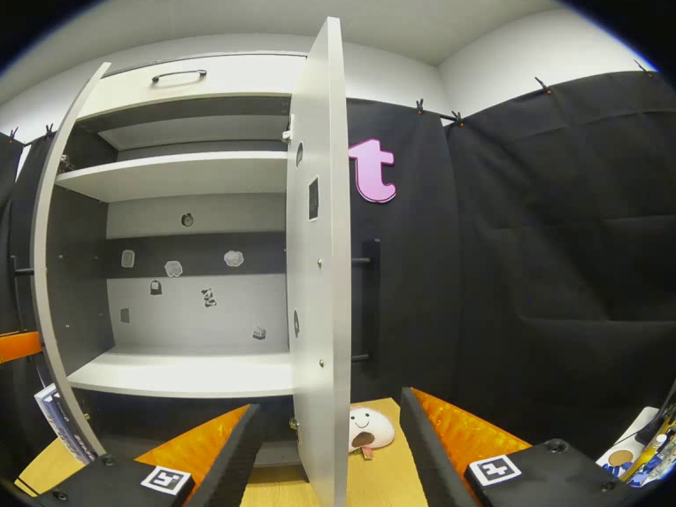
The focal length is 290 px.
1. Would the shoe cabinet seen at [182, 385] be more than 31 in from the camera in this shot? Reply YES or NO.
NO
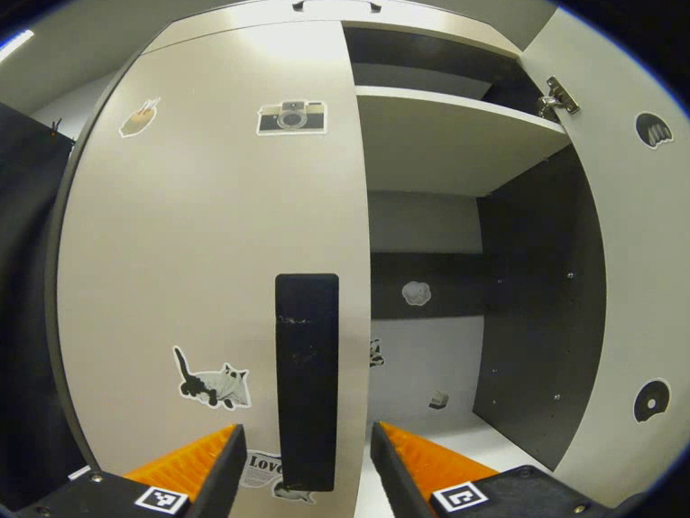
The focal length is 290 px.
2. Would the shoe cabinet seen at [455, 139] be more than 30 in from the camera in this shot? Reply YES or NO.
NO
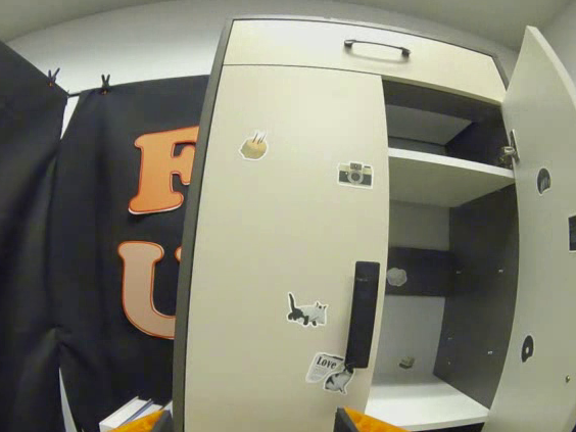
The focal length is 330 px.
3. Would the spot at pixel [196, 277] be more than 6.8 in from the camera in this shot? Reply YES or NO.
YES
